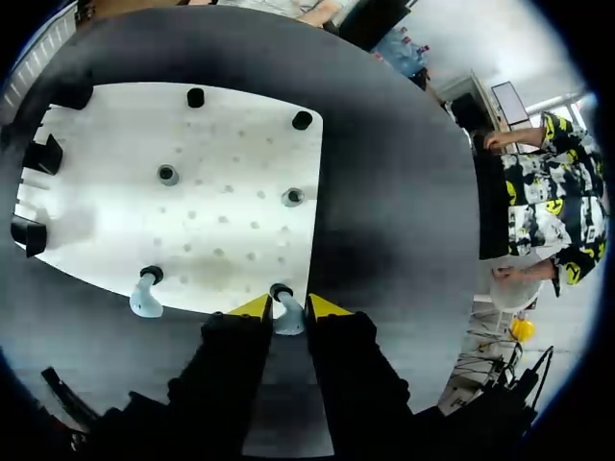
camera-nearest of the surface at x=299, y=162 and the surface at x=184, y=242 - the surface at x=184, y=242
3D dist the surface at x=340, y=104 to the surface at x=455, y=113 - 80.9 inches
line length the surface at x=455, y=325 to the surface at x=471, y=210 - 8.0 inches
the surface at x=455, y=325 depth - 8.9 inches
